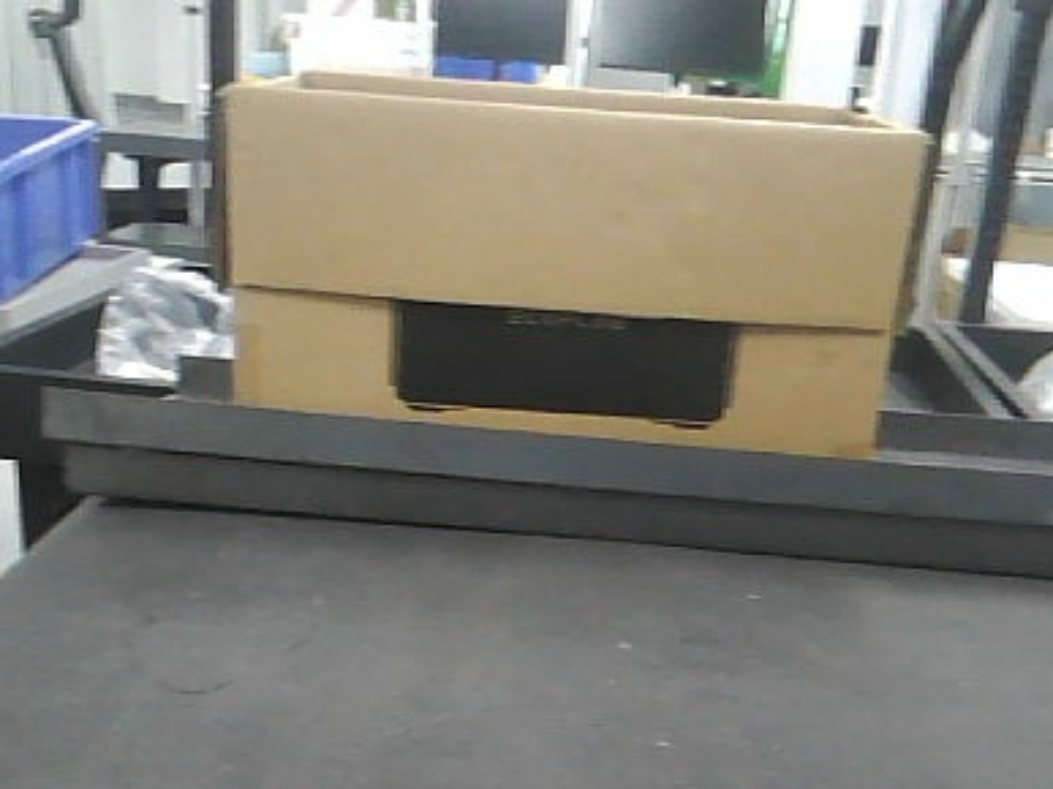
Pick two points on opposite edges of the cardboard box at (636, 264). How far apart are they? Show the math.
Physical size ~ 45.2 cm
Edge pixels: (230, 232), (900, 286)
Apparent size = sqrt((900 - 230)**2 + (286 - 232)**2) = 672 px
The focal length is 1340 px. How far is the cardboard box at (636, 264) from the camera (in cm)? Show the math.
Distance from the camera = focal length * physical size / apparent size = 1340 * 45.2 / 672 = 90.1 cm
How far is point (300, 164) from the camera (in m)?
0.888
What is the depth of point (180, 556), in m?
0.900
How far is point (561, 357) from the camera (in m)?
0.935
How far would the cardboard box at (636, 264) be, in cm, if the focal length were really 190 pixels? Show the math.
Distance from the camera = focal length * physical size / apparent size = 190 * 45.2 / 672 = 12.8 cm
